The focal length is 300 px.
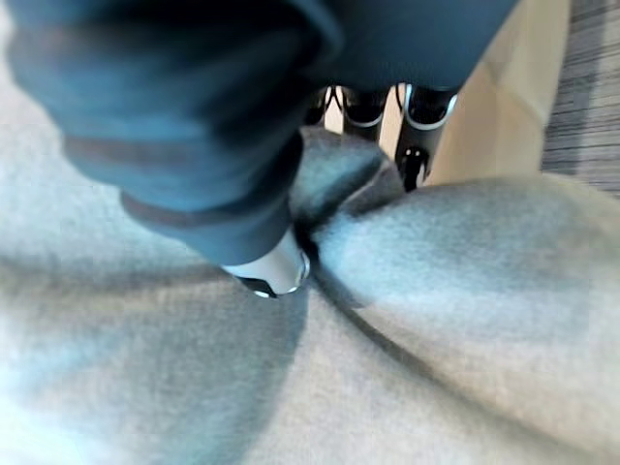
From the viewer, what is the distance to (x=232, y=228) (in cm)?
7.4

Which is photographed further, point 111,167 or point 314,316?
point 314,316

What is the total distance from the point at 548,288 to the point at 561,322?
0.50 inches

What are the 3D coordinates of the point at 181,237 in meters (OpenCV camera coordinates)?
(-0.031, -0.002, 0.083)

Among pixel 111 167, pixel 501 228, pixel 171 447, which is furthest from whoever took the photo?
pixel 171 447

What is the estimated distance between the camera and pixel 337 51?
61mm

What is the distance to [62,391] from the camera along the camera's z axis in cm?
10.0

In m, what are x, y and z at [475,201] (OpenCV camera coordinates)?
(0.054, -0.013, 0.092)

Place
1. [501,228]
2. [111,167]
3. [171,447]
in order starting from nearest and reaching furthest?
[111,167] < [501,228] < [171,447]

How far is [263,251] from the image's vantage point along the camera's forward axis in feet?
0.28

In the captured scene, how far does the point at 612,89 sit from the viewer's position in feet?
1.42

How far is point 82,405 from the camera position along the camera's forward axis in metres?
0.10

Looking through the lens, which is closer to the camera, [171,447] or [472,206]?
[472,206]

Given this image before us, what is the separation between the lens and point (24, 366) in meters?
0.10

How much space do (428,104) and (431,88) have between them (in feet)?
0.04

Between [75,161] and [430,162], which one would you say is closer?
[75,161]

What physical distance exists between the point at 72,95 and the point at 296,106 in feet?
0.13

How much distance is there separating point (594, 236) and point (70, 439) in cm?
18.3

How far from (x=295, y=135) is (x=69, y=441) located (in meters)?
0.14

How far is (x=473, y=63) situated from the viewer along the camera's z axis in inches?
2.81

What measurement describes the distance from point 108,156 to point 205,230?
0.083 feet

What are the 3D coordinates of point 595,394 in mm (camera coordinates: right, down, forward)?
(96, 47, 95)

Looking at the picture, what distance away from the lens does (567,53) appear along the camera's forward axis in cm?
47.7
